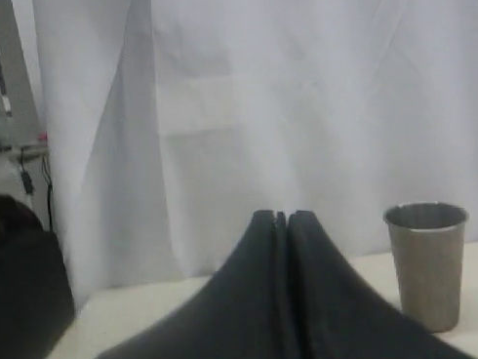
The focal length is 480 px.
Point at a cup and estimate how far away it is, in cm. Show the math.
Pixel: (426, 263)
Edges: (395, 267), (461, 267)
Span in pixels = 461 - 395 = 66 px
Actual span ≈ 6.9 cm
Depth = focal length * actual span / span in pixels = 480 * 6.9 / 66 = 50.2 cm
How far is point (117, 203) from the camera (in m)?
0.69
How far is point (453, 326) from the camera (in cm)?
53.0
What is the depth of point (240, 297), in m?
0.08
